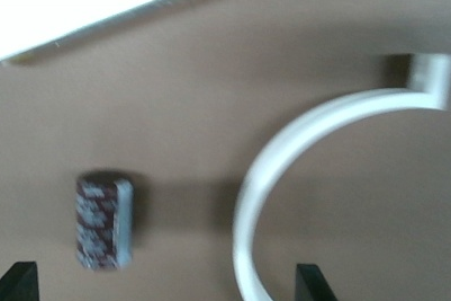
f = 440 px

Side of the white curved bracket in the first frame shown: right.
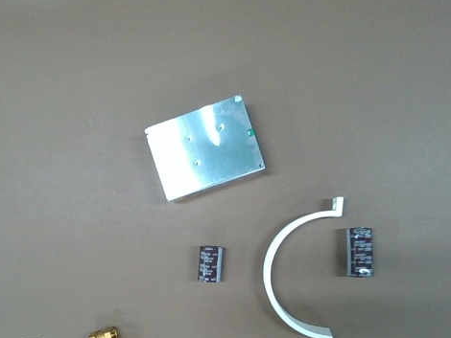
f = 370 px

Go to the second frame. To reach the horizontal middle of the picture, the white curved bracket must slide left.
